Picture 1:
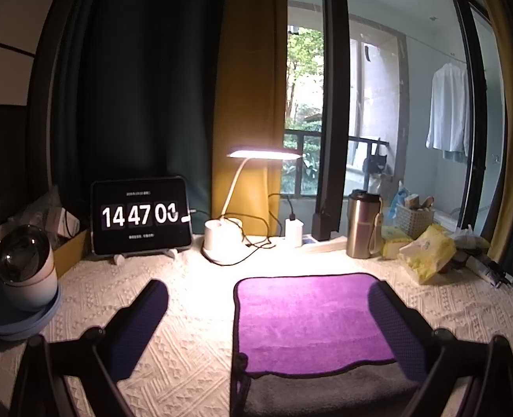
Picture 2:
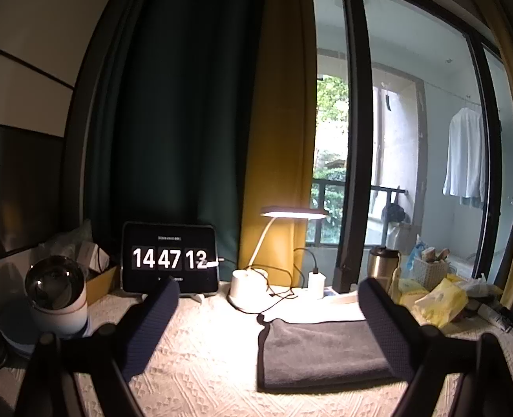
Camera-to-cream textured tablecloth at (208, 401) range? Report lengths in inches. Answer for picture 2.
The depth is 9.8 inches.
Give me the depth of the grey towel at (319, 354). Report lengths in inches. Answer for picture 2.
It's about 14.3 inches away.
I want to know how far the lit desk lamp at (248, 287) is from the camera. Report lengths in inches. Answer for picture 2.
22.4 inches from the camera.
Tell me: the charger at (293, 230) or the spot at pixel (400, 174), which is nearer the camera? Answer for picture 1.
The charger at (293, 230), it seems.
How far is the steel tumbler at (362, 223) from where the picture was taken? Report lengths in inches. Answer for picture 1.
21.1 inches.
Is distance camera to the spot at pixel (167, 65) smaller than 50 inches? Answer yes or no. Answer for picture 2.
Yes
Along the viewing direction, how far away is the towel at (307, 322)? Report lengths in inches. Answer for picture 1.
About 13.3 inches from the camera.
